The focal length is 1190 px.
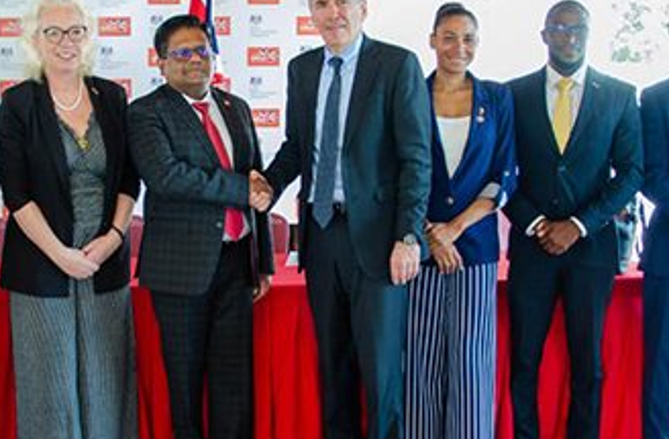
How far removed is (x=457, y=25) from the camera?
3.80 m

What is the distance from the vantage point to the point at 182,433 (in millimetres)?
3853

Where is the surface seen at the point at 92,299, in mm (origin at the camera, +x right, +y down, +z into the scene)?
(-767, 252, 3718)

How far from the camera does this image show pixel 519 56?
280 inches

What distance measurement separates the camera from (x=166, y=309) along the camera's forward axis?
148 inches

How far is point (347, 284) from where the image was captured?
3778mm

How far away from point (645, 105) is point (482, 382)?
115 centimetres

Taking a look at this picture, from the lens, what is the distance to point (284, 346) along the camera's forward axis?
399 centimetres

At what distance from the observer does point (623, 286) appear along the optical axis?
168 inches

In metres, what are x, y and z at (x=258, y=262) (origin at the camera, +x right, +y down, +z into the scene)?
(-0.25, 0.14, 3.84)

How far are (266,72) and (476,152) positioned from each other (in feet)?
9.97

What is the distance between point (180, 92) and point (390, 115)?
26.0 inches

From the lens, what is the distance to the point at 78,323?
3717 millimetres

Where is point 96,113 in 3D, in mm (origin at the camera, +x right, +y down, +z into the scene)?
(-745, -331, 3699)

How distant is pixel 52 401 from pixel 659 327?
208 cm

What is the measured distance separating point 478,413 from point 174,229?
3.80 feet

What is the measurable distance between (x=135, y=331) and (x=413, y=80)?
1239 mm

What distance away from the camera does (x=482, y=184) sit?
3893 millimetres
